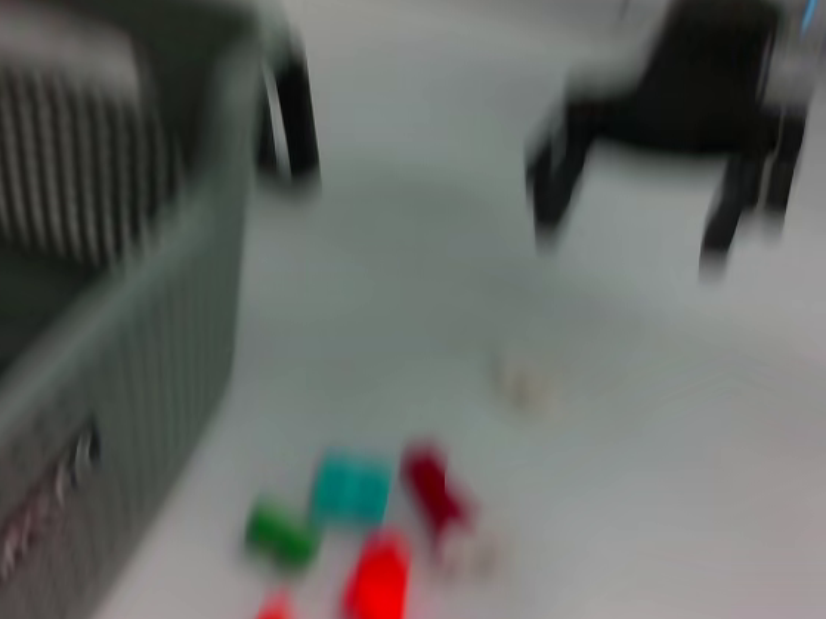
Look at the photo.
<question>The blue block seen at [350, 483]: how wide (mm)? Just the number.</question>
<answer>32</answer>
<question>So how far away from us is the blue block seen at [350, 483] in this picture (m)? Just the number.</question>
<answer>0.383</answer>
